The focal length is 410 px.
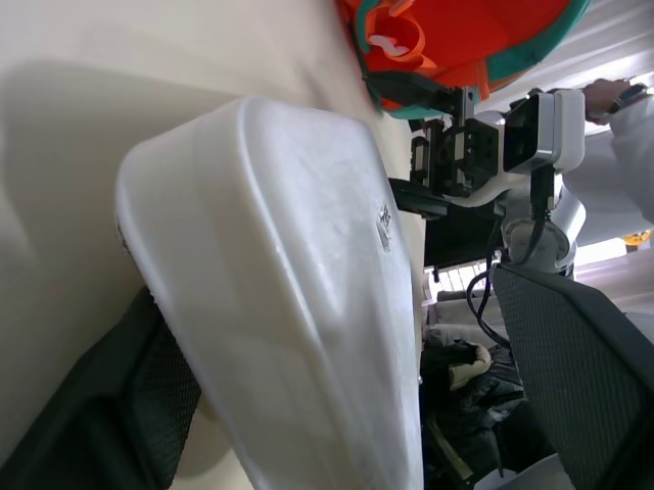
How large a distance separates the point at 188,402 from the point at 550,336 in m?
0.07

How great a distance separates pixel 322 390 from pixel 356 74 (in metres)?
0.31

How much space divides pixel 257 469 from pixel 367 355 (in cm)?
2.9

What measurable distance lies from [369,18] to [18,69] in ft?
1.01

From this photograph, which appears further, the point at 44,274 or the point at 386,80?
the point at 386,80

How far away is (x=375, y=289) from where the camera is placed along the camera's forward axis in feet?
0.28

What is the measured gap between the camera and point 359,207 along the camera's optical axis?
9.3cm

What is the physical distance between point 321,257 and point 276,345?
0.01 metres

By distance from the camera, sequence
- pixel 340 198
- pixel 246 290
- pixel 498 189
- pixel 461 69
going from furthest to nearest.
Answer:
pixel 461 69
pixel 498 189
pixel 340 198
pixel 246 290

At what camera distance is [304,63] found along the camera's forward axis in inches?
9.03

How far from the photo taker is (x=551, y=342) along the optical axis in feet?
0.25

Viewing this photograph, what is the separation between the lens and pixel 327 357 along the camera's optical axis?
0.202ft

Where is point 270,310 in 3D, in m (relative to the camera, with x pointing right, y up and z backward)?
(-0.008, -0.010, -0.060)

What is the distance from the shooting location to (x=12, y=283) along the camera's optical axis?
0.07 metres

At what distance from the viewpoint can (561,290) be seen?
0.07m

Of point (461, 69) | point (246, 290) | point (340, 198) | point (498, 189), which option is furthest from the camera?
point (461, 69)

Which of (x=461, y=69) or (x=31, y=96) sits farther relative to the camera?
(x=461, y=69)

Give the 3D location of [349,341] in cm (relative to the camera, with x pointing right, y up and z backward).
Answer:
(0.4, -1.6, -6.7)

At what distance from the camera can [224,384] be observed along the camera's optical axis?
0.215 ft

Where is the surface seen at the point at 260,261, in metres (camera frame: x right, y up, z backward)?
(-0.010, -0.002, -0.058)

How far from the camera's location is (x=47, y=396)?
0.221ft

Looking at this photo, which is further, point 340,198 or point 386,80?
point 386,80

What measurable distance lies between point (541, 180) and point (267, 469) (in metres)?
0.23
